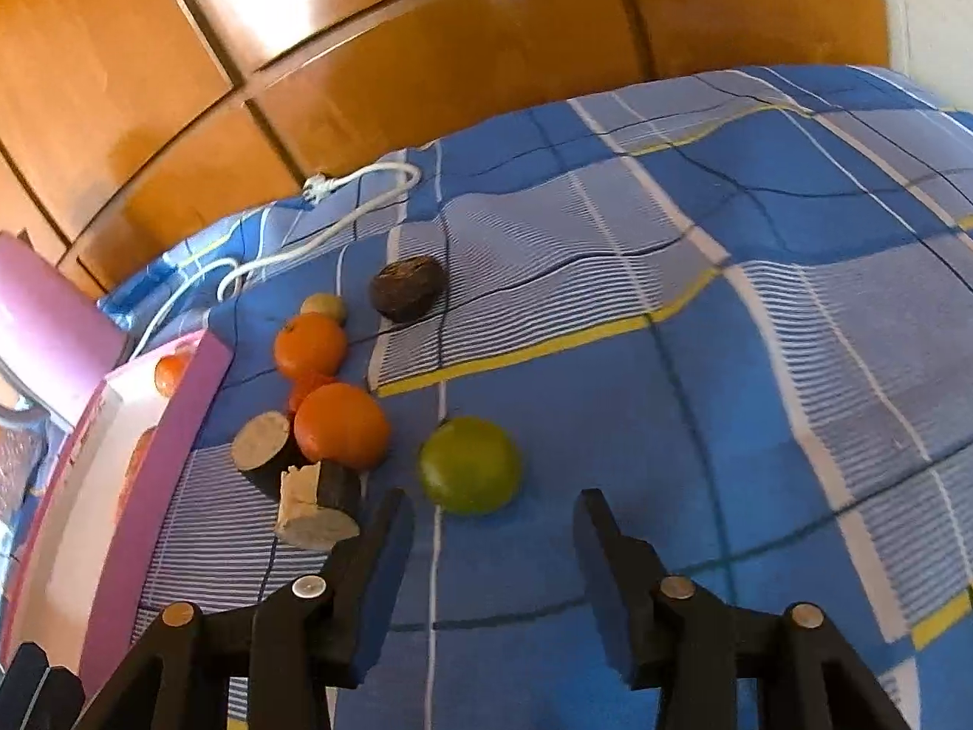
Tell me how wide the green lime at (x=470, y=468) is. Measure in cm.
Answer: ~3.3 cm.
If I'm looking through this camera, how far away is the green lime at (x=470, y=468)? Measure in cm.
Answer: ~13.9 cm.
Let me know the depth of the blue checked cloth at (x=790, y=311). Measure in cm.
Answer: ~14.7 cm.
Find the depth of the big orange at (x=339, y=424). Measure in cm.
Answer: ~16.5 cm.
